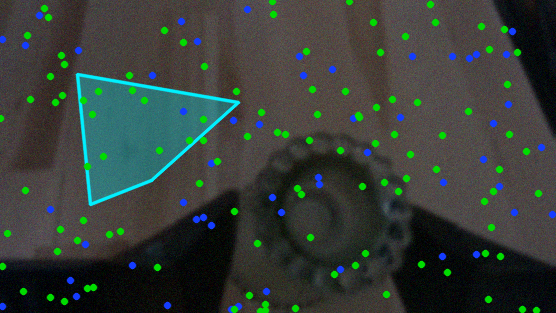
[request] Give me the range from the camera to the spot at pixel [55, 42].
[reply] Roughly 182 mm
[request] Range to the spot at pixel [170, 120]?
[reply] Roughly 173 mm
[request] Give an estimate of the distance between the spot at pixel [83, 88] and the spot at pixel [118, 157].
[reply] Roughly 53 mm
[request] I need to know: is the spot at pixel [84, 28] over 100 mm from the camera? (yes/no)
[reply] Yes
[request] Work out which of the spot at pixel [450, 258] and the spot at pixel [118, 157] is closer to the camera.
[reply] The spot at pixel [450, 258]
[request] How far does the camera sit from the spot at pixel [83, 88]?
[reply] Roughly 173 mm
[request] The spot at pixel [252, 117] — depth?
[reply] Roughly 180 mm
